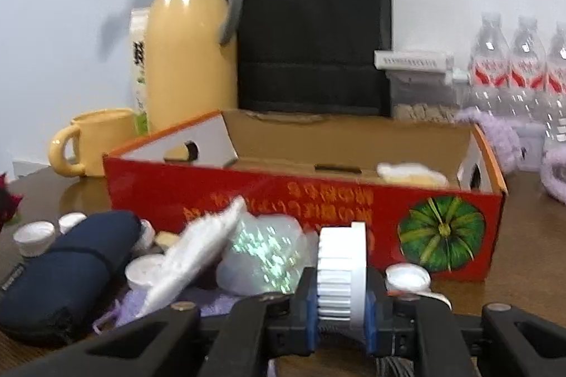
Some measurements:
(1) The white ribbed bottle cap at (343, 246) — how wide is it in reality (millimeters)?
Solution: 14
